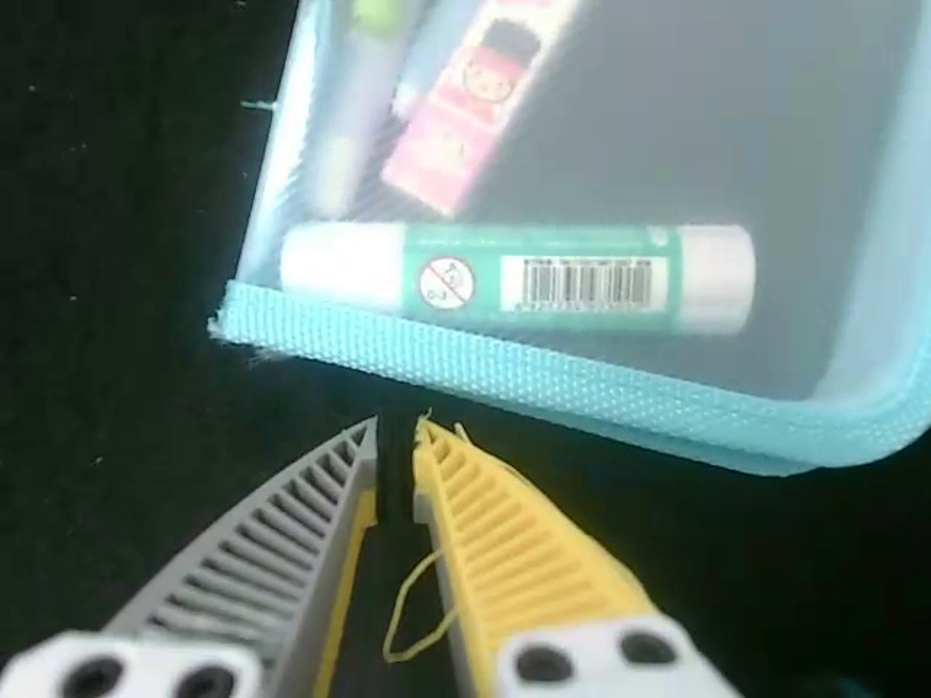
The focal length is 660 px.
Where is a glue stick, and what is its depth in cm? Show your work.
Position in the image: (538, 277)
Endpoints: (281, 276), (754, 280)
Size in the image = sqrt((754 - 281)^2 + (280 - 276)^2) = 473 px
Physical size ≈ 8.8 cm
Depth = focal length * physical size / size in the image = 660 * 8.8 / 473 = 12.3 cm
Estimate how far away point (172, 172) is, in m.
0.15
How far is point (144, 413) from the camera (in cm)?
14.9
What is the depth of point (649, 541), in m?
0.14
